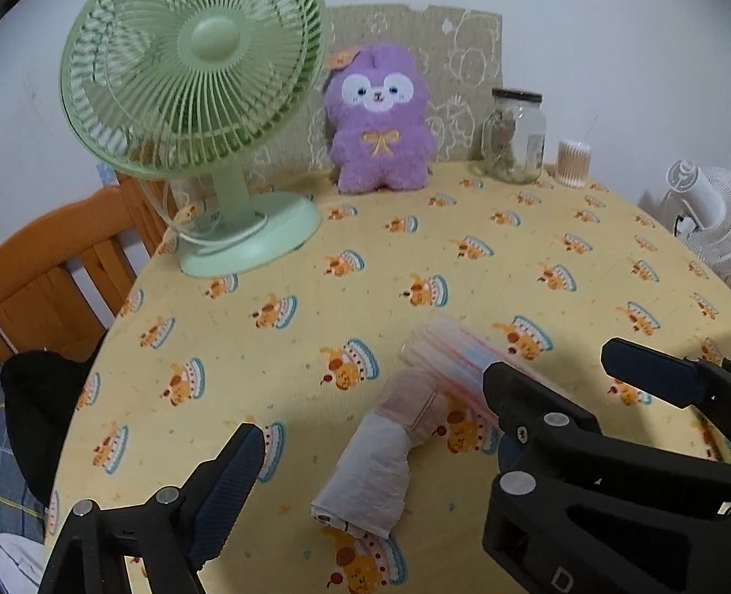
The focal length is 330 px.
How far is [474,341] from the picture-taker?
17.7 centimetres

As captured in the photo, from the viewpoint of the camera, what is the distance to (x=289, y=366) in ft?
0.686

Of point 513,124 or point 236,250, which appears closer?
point 236,250

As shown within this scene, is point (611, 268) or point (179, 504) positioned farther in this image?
point (611, 268)

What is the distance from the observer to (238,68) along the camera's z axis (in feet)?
0.595

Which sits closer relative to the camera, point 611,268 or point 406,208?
point 611,268

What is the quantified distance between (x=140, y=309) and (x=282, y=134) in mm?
330

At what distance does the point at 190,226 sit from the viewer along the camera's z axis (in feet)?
1.148

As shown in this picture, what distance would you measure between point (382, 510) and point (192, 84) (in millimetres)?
273

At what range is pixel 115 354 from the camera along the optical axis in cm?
23.7

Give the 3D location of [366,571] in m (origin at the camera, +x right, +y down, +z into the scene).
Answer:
(-0.001, 0.118, 0.108)

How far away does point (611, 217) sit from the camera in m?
0.345

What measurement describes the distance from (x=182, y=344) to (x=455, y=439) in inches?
8.44

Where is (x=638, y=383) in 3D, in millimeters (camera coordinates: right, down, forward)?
(121, 34, 106)

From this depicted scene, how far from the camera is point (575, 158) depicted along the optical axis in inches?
15.97

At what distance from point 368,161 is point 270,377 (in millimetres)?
302

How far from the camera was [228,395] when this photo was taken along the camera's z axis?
194 millimetres

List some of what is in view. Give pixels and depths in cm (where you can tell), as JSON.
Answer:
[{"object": "cotton-swab tub", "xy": [573, 162], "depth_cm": 41.2}, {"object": "wooden chair", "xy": [42, 279]}, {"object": "purple plush bunny", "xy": [377, 121], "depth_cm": 37.3}, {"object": "glass jar", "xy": [515, 135]}, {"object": "yellow tablecloth", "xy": [321, 295], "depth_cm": 26.4}, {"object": "green desk fan", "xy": [197, 90], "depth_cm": 17.4}]
